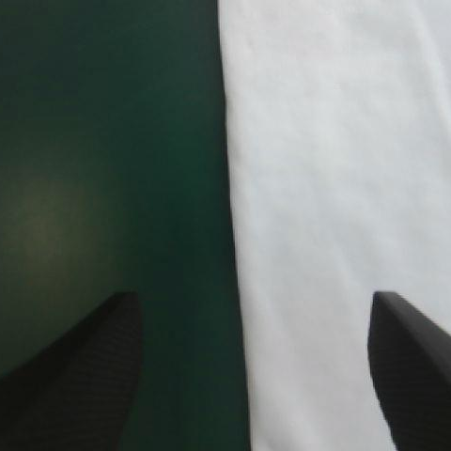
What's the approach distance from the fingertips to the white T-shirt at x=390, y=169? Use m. 0.066 metres
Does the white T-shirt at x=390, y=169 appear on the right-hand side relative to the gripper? yes
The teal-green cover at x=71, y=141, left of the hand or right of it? left
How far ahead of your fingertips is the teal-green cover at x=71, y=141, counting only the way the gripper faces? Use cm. 6.5 centimetres
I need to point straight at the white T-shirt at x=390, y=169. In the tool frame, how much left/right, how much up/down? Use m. 0.050 metres right, 0.022 metres up
